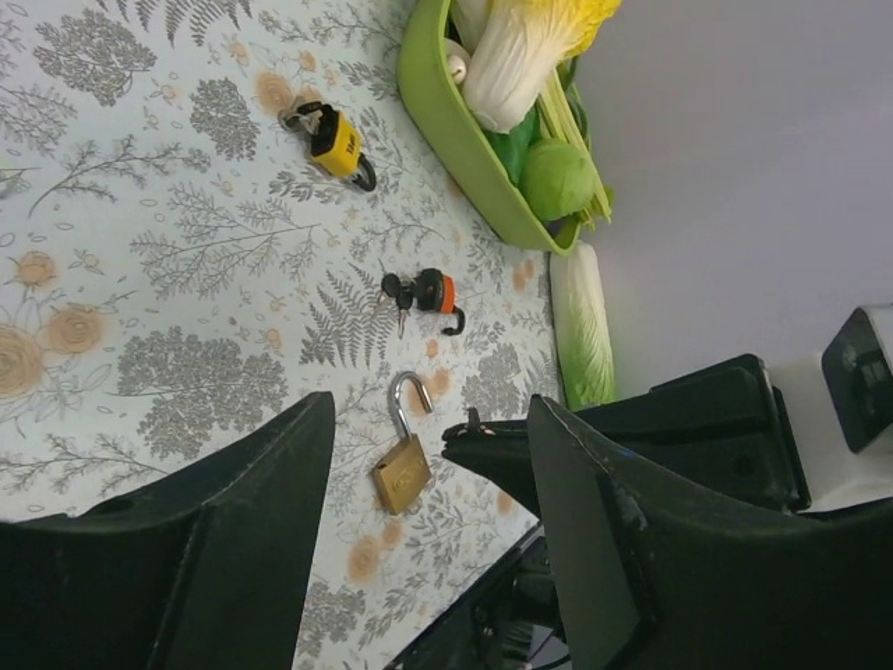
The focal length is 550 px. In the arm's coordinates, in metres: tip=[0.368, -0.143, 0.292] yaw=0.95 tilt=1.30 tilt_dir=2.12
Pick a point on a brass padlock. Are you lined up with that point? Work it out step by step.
Brass padlock: pixel (401, 473)
Spot straight below the gripper: (43, 427)
Offset right in the image ~ 0.297 m
Offset up in the image ~ -0.031 m
Image right, in the arm's axes = (cos(yaw), sin(yaw)) = (cos(0.95), sin(0.95)) = (0.582, 0.813)
Image up, in the arm's axes = (-sin(yaw), cos(yaw)) = (-0.813, 0.582)
Move = offset right * image right + offset up * image up = 0.297 * (0.582, 0.813) + (-0.031) * (-0.813, 0.582) = (0.198, 0.223) m
Target = tip + move = (0.368, -0.143) + (0.198, 0.223) = (0.566, 0.080) m
Distance to move = sqrt(0.198**2 + 0.223**2) = 0.298 m
Lined up (within 0.02 m)? 0.298 >= 0.02, so no
